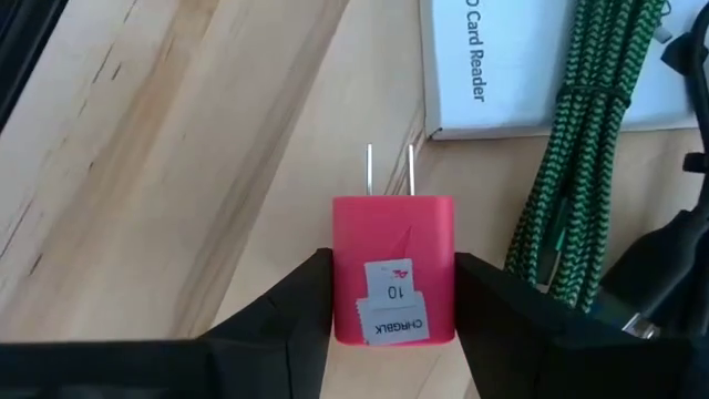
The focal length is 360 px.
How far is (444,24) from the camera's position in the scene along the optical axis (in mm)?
114

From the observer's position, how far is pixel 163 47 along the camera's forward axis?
126 millimetres

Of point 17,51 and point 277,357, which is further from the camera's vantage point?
point 17,51

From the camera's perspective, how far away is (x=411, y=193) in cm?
12.3

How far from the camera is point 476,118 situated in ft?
0.37

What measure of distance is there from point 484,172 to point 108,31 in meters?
0.14

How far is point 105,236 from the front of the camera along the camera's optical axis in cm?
12.0

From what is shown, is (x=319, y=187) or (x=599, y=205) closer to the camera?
(x=599, y=205)

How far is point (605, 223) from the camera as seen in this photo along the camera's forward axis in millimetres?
98

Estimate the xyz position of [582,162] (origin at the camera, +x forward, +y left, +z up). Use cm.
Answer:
(10.0, -6.2, 1.1)

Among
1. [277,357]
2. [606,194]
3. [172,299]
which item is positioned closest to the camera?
[277,357]

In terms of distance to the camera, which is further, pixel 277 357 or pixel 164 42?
pixel 164 42

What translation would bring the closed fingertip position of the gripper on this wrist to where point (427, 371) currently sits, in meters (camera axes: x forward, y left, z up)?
(0.009, -0.011, -0.037)

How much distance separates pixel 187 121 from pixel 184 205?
0.096 ft

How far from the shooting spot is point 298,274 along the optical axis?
8.6 cm

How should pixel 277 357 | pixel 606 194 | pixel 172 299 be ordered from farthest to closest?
1. pixel 172 299
2. pixel 606 194
3. pixel 277 357

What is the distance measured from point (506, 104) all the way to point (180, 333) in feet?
0.42

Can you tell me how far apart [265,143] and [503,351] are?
95mm

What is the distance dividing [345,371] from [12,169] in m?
0.13

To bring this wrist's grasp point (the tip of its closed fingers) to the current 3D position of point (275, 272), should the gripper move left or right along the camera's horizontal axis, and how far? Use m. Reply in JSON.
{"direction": "left", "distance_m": 0.040}

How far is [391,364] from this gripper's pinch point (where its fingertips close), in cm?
3.6

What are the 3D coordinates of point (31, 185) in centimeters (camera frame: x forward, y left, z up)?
(12.1, 11.2, 0.6)

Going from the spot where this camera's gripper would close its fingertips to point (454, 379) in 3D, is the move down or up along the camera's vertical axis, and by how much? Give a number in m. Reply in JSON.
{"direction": "down", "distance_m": 0.040}

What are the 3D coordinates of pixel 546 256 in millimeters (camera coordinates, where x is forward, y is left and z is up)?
(101, -52, -15)

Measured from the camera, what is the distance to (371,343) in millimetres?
85

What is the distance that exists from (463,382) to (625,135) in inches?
4.07

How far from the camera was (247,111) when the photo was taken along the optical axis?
125mm
